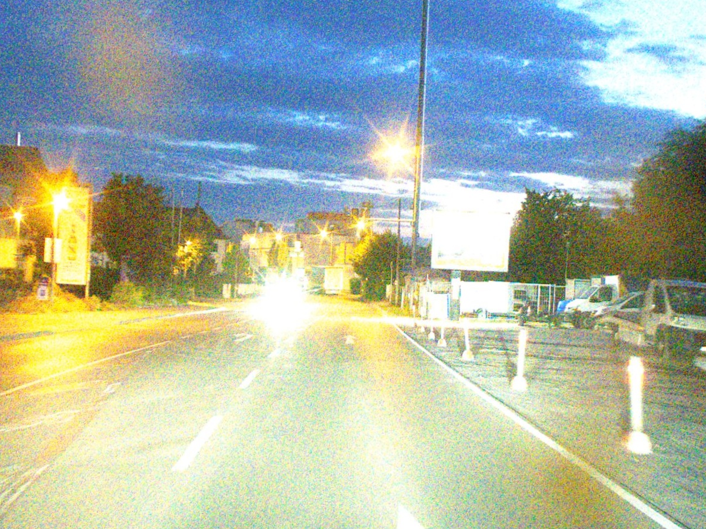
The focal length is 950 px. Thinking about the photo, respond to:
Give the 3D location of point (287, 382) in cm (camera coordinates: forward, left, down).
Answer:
(1471, 102, 175)

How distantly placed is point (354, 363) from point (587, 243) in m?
54.3

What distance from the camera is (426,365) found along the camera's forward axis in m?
18.4

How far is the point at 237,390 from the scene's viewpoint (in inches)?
517

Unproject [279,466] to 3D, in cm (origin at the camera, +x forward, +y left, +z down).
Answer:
(797, 62, 163)

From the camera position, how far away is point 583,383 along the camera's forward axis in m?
16.1

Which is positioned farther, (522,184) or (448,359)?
(522,184)

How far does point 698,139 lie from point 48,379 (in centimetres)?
1562

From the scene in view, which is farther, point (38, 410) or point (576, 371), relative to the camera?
point (576, 371)

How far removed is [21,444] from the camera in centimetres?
867

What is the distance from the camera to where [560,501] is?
6909mm

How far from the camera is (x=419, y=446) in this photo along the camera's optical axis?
9.05m

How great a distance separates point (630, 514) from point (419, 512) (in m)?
1.46

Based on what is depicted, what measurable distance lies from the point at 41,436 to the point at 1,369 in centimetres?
699

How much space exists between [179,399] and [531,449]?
16.8 feet

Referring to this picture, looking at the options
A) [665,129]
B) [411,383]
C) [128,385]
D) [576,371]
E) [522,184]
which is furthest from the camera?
[522,184]

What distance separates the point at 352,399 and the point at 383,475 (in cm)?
502

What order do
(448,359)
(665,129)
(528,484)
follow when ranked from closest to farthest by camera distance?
(528,484) < (448,359) < (665,129)

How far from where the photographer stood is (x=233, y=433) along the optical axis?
9438mm

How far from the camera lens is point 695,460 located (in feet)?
29.2

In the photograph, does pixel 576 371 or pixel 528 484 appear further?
pixel 576 371

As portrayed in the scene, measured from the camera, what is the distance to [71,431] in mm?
9419

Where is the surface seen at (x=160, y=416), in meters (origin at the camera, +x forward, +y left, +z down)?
(10.51, 2.15, 1.62)
